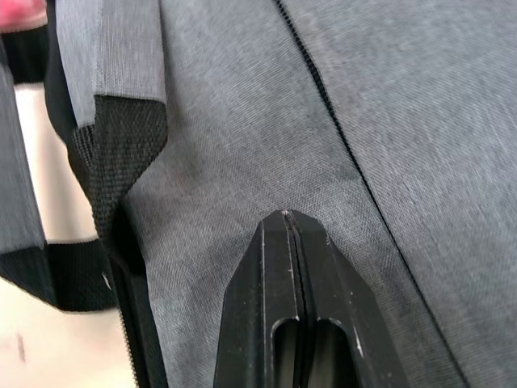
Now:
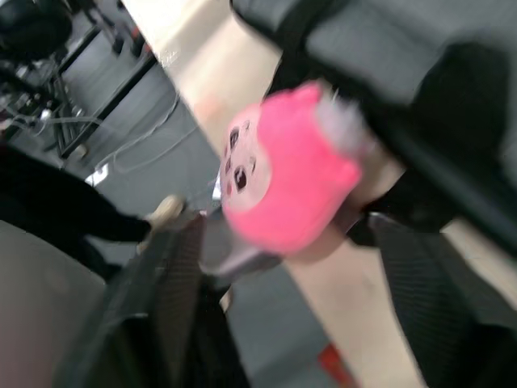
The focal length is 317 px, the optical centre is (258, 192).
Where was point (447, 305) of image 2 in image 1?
on the gripper
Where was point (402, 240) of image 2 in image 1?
on the gripper
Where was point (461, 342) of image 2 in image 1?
on the gripper
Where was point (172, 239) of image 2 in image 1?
on the gripper
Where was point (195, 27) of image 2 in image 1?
out of view
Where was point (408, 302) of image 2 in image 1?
on the gripper
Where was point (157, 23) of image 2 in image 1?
out of view
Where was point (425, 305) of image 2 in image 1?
on the gripper
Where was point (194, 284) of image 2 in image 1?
on the gripper
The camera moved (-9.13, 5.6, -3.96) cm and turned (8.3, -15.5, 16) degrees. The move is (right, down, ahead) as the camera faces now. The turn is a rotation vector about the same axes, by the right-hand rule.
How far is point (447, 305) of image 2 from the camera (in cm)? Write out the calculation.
In image 1: it moves with the camera, so can't triangulate
Depth ≈ 6.5 cm
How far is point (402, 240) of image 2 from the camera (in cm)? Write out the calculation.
In image 1: it moves with the camera, so can't triangulate
Depth ≈ 8.4 cm
